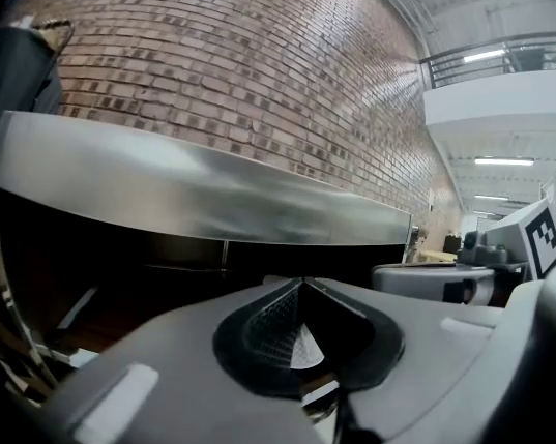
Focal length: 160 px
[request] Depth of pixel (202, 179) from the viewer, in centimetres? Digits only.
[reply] 12.9
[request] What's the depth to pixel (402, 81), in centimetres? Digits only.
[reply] 104.1
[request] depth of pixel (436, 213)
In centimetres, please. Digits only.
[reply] 204.9
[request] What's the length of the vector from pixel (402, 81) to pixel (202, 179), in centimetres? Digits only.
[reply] 235.9
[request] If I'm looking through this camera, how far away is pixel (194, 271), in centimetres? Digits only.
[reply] 53.7
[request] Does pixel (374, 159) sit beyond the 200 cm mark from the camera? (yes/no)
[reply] no
